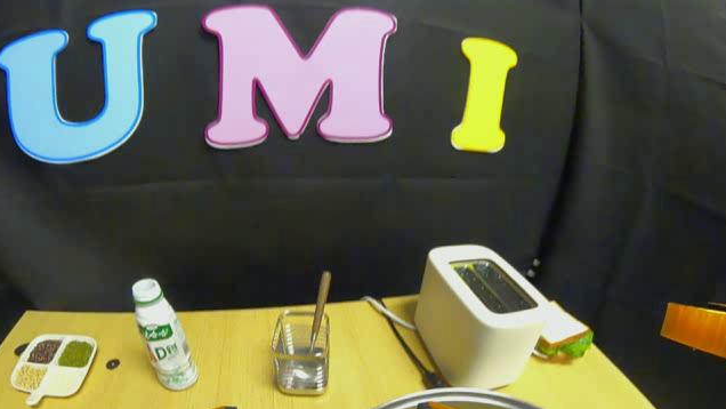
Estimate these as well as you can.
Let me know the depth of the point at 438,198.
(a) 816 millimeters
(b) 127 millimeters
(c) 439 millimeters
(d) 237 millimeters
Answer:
a
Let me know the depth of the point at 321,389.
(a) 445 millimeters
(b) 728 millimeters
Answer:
a
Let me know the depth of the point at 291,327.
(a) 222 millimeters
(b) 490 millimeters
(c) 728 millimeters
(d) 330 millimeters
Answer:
b
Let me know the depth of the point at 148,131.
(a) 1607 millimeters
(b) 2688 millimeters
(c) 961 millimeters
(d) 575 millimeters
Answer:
d
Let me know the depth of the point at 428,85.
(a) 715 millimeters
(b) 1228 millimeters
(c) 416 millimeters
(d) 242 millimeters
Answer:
a
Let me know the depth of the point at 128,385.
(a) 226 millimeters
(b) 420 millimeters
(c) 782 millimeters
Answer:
b
